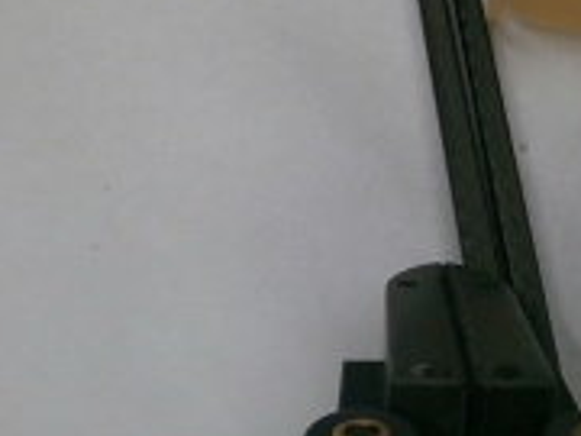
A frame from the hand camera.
Out of the surface at <108, 305> and the surface at <489, 321>, closest to the camera is the surface at <489, 321>.
The distance of the surface at <534, 308> from the black chopsticks at <463, 92> is about 42 mm.
Depth comparison of the surface at <414, 234> and the surface at <292, 1>: the farther is the surface at <292, 1>.
From the camera's viewpoint, the farther of the surface at <288, 163> and the surface at <534, 308> is the surface at <288, 163>.
Going straight from the surface at <385, 95> to the surface at <489, 321> covers 60 mm.
The distance between the lens and the black chopsticks at <463, 92> is 125 mm.
